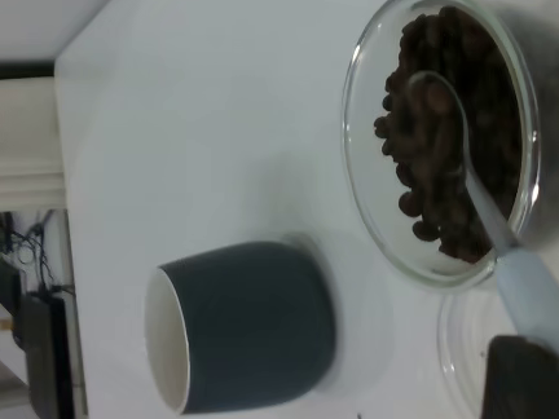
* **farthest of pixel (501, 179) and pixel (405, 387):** pixel (405, 387)
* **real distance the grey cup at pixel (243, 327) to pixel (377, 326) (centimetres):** 6.7
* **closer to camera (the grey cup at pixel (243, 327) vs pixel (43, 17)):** grey cup at pixel (243, 327)
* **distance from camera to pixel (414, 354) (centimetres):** 37.1
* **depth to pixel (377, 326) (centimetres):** 39.7
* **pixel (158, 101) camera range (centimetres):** 65.1
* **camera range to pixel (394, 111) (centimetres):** 25.1
